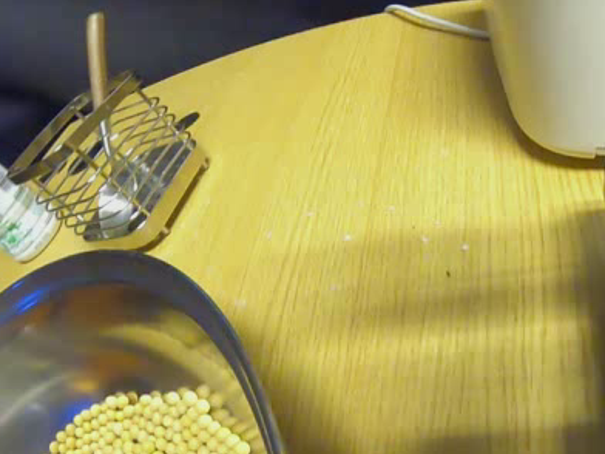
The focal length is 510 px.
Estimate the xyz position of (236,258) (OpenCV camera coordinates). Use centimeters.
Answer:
(-3.6, 1.9, 27.4)

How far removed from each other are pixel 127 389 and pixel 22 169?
0.586ft

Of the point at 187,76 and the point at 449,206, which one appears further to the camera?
the point at 187,76

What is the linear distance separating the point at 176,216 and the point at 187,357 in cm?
16.3

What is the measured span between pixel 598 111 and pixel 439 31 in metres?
0.235

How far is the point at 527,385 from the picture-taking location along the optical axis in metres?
0.157

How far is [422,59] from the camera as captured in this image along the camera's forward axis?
0.357 meters

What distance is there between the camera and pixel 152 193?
30.1 centimetres

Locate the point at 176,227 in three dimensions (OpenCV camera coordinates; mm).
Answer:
(-83, -3, 323)

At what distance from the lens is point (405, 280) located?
0.215 m

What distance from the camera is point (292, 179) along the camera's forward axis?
11.94 inches

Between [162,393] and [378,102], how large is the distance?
0.245 metres

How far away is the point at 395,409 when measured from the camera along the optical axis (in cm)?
17.3

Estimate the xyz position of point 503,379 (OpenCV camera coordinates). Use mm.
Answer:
(74, 61, 163)

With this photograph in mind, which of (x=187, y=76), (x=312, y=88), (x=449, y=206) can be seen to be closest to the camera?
(x=449, y=206)

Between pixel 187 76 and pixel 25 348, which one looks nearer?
pixel 25 348

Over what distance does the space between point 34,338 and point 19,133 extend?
59.8 centimetres

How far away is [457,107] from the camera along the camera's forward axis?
11.56 inches

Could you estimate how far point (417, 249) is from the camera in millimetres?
225

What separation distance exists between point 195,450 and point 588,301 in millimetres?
176

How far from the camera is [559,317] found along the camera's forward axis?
171 mm

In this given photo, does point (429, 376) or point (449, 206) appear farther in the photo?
point (449, 206)

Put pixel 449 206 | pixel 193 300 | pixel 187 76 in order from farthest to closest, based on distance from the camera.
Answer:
pixel 187 76 → pixel 449 206 → pixel 193 300
